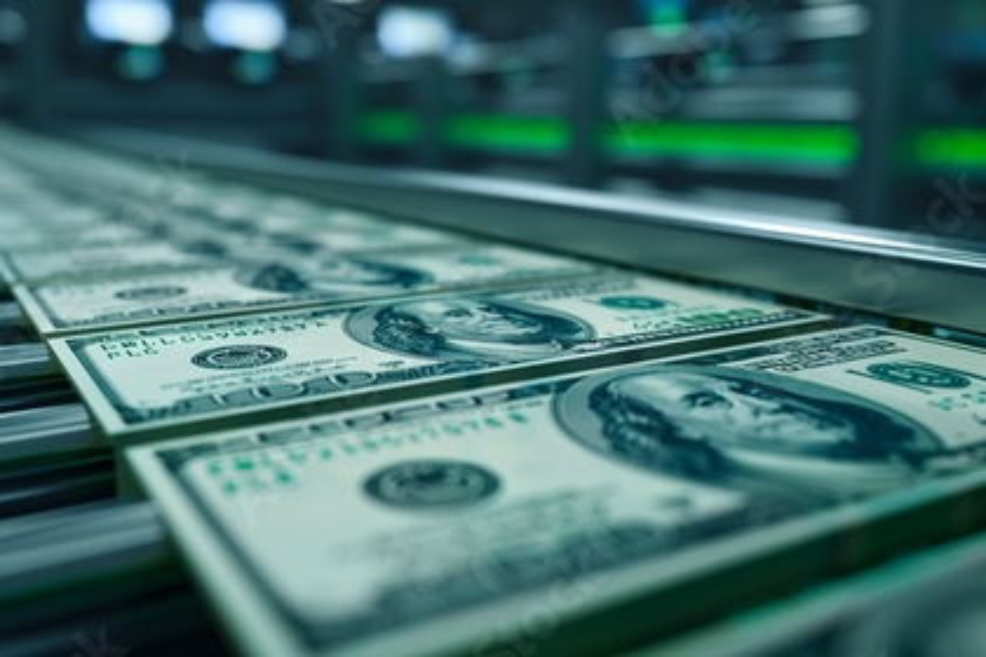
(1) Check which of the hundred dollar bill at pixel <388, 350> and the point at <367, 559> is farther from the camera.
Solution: Farther: the hundred dollar bill at pixel <388, 350>
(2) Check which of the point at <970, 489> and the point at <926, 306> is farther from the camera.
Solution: Farther: the point at <926, 306>
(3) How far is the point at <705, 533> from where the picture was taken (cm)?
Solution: That's 21.5 cm.
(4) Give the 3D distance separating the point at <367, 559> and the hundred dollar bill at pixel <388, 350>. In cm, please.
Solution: Best guess: 9.0 cm.
